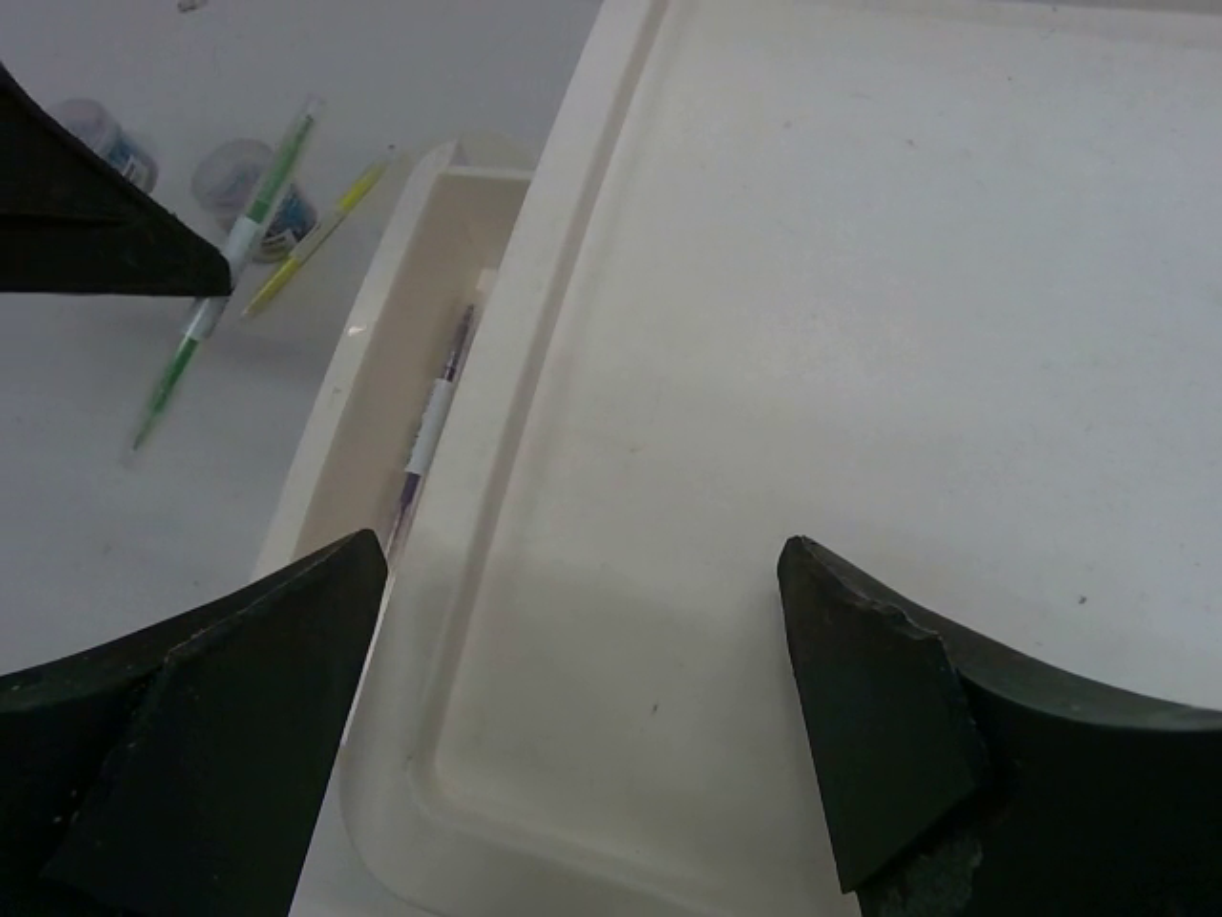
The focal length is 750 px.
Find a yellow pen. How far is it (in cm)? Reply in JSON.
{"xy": [363, 186], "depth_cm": 52.6}
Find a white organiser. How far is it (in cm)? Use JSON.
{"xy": [860, 277], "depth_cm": 18.0}
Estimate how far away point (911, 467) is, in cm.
16.0
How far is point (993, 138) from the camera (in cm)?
19.1
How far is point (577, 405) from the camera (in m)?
0.174
